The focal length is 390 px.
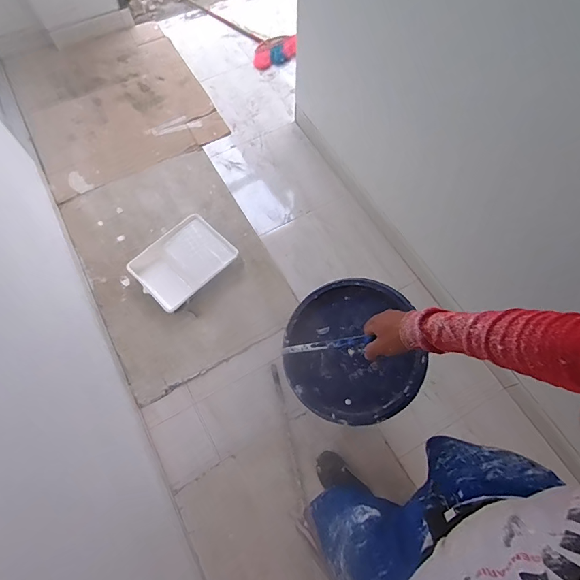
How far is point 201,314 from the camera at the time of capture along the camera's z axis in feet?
4.833

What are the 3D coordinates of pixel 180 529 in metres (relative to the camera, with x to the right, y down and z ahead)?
(-0.320, 0.700, 1.130)

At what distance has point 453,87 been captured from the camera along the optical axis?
104.4 cm

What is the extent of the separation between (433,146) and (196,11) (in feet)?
6.147

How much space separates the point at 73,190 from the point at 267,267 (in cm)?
95.6

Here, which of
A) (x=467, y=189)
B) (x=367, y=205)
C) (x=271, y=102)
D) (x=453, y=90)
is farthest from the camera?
(x=271, y=102)

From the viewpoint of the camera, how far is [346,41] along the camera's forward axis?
128.6cm

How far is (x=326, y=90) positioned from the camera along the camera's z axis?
1.511 meters

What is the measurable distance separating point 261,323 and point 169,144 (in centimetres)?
101.0

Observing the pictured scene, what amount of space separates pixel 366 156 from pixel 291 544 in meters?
1.366

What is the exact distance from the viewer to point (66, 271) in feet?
4.595

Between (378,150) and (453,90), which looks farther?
(378,150)

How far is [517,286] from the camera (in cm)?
119.7

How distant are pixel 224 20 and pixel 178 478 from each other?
235.5cm

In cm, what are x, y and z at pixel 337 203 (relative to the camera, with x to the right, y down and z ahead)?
(19.9, -36.6, 162.7)

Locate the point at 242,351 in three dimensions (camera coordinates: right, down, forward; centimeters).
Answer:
(-17.6, 22.7, 141.9)

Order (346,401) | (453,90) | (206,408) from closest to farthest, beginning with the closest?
(346,401)
(453,90)
(206,408)

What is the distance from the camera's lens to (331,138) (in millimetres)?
1642

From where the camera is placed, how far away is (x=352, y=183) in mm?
1667

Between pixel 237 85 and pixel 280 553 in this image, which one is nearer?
pixel 280 553

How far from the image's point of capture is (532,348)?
43.4 cm

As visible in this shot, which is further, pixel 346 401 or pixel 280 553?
pixel 280 553

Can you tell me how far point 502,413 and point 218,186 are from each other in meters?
1.422
